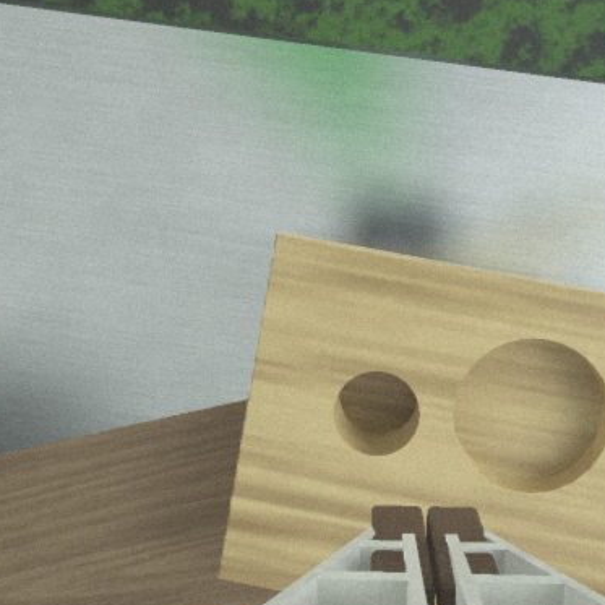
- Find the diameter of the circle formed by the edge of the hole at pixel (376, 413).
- 0.9 inches
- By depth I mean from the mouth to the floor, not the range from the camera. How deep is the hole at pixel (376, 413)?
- 0.7 inches
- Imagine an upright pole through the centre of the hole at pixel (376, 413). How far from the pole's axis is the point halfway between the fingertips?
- 0.5 inches
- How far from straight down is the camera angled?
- 10°
